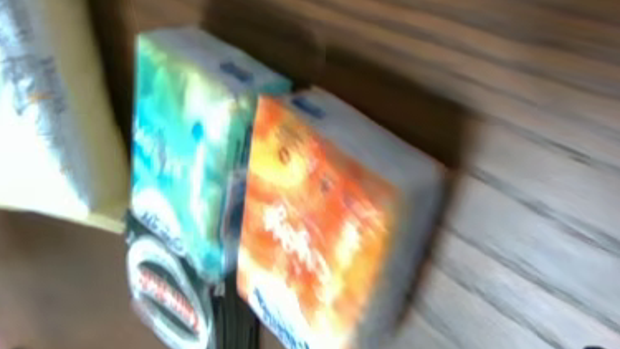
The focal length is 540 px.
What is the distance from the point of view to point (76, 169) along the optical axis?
229 millimetres

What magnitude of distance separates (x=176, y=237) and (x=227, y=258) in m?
0.021

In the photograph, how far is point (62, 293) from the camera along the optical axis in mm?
420

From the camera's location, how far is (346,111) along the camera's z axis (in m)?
0.153

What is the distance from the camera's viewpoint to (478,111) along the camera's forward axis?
0.425 ft

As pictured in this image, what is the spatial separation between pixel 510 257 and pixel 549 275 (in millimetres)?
11

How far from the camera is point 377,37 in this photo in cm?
14.4

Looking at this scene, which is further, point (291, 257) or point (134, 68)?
point (134, 68)

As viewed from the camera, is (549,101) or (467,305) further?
(467,305)

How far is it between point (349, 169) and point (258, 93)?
0.042 metres

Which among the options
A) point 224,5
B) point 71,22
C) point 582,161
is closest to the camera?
point 582,161

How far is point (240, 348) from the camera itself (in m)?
0.226

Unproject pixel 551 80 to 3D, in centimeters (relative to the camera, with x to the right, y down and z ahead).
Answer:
(5.2, -2.0, 11.6)

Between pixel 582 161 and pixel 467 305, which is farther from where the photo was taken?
pixel 467 305

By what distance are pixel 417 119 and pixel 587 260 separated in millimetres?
54

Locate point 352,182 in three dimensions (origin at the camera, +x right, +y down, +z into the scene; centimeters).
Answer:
(1.1, 0.2, 13.1)

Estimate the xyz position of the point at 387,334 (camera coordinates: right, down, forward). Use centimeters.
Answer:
(2.5, 5.1, 16.7)

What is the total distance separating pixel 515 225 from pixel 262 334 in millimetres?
135

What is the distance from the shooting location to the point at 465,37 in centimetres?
12.7

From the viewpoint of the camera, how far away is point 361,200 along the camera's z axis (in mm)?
130

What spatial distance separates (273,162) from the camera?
149 millimetres

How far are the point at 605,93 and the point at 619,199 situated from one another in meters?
0.023

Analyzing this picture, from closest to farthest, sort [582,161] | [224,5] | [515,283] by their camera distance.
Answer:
[582,161] < [515,283] < [224,5]
